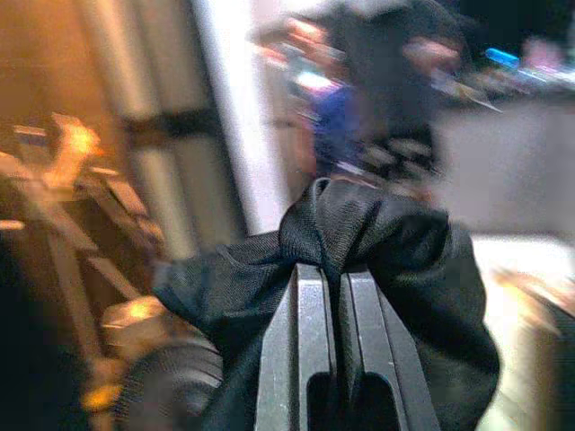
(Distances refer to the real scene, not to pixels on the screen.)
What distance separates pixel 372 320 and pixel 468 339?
5.1cm

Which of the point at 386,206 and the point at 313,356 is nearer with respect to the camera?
the point at 313,356

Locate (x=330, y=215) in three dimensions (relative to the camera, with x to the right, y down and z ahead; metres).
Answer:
(0.012, 0.001, 0.103)

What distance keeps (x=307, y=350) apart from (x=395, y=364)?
0.02 meters

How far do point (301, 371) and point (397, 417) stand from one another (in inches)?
0.73

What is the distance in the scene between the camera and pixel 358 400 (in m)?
0.07

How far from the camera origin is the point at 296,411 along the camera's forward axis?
6.3 cm

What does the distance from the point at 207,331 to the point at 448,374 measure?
0.08 metres

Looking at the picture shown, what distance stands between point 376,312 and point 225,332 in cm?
5.4

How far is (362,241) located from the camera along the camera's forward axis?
9.9cm

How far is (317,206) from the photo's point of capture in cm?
10.8

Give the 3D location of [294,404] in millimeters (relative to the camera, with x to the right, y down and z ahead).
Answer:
(1, 34, 64)

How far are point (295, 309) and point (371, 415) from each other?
0.083 feet

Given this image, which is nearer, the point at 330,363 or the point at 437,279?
the point at 330,363

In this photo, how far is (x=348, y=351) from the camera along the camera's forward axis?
75mm

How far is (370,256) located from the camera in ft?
0.33

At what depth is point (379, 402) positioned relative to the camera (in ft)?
0.22

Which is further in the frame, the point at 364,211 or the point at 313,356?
the point at 364,211

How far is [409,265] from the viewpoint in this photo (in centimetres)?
10.4

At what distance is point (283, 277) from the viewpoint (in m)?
0.10

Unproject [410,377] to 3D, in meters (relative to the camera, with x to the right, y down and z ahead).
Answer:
(0.023, 0.032, 0.069)
